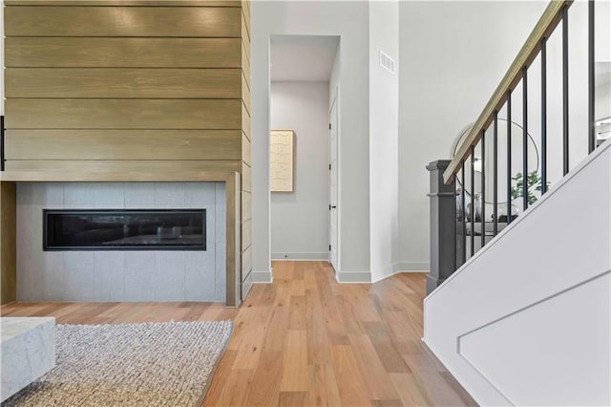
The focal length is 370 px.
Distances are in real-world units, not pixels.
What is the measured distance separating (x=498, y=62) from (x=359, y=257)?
3.04 meters

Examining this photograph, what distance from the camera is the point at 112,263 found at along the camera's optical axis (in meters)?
3.25

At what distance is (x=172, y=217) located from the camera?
329 cm

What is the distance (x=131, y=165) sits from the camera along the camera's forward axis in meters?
3.21

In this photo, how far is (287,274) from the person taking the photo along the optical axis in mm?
4422

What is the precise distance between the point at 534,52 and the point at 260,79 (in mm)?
2942

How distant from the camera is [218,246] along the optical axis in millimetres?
3242

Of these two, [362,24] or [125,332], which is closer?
[125,332]

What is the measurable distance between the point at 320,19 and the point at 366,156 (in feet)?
5.02

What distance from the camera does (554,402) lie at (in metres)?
1.16

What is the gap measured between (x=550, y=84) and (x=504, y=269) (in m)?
4.24

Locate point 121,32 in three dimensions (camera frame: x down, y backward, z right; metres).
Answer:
(-1.47, -3.19, -1.58)

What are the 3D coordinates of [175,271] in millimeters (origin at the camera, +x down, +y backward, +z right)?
(597, -3258, -1140)

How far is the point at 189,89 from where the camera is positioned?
10.6 ft

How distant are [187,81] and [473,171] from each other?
245 centimetres

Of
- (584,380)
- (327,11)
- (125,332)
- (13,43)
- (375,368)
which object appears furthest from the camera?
(327,11)

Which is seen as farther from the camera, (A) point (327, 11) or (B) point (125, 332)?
(A) point (327, 11)

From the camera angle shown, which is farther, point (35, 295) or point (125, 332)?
point (35, 295)

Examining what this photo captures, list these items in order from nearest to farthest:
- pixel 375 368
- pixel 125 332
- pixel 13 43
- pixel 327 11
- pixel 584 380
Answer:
pixel 584 380
pixel 375 368
pixel 125 332
pixel 13 43
pixel 327 11

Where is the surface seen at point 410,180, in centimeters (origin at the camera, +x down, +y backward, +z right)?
(-29, -463, 130)

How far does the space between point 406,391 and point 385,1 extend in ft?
13.5

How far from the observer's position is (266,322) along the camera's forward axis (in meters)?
2.69

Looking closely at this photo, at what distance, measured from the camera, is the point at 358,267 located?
3.98 meters
